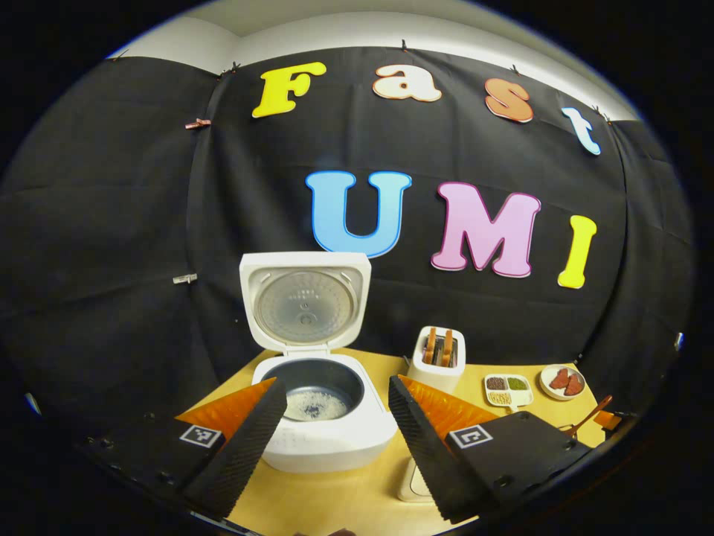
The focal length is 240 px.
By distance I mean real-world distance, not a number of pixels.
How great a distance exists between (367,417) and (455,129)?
861 millimetres

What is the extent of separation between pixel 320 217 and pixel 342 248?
131 mm

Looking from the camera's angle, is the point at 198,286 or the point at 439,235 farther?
the point at 198,286

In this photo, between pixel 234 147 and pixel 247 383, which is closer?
pixel 247 383

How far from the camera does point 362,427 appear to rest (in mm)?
256

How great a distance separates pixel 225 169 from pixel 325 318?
2.344ft

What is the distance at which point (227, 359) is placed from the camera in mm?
848

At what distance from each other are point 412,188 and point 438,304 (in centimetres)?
41.1

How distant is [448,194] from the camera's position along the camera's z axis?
0.648m

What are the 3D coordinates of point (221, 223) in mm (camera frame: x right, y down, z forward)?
(-501, -192, 769)

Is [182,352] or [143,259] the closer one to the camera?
[143,259]

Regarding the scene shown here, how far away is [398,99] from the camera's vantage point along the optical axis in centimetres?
59.7

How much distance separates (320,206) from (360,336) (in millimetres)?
505

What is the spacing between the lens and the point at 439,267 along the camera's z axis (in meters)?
0.699

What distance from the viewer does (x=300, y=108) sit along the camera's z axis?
2.115 ft

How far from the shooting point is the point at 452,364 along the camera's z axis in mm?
464

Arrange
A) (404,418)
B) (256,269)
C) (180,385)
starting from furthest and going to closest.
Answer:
(180,385), (256,269), (404,418)

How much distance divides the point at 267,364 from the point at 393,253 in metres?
0.499

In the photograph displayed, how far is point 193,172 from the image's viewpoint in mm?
700

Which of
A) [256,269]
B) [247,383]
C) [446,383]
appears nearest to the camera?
[256,269]

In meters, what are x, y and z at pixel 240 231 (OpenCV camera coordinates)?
(-0.411, -0.149, 0.766)

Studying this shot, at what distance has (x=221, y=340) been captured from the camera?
2.749 feet

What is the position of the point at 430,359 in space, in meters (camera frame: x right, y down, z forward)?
(0.169, 0.232, 0.482)
